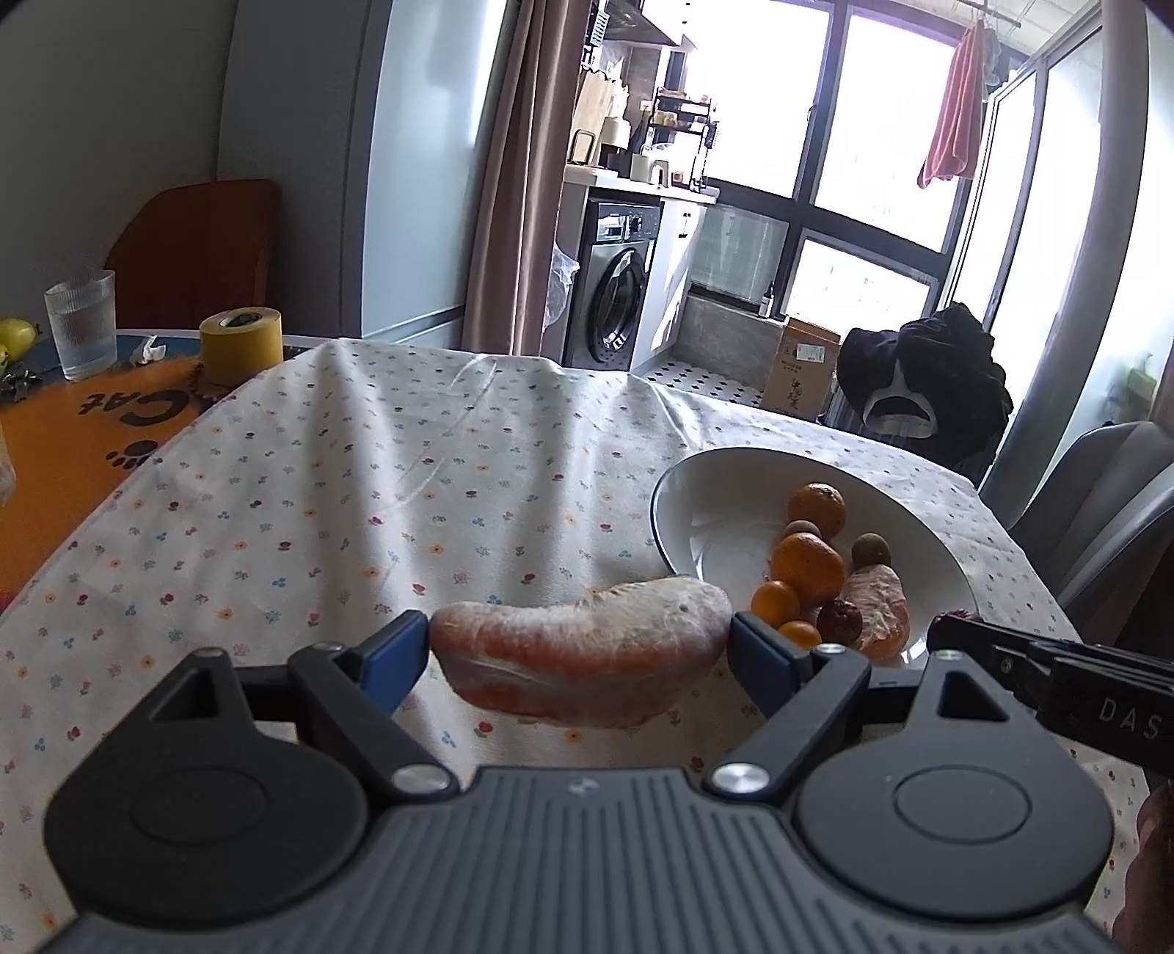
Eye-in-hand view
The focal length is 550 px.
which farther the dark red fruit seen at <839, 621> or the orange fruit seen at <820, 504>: orange fruit
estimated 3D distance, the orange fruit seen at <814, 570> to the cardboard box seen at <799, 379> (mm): 2262
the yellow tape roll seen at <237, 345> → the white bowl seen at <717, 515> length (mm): 401
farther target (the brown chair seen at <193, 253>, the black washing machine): black washing machine
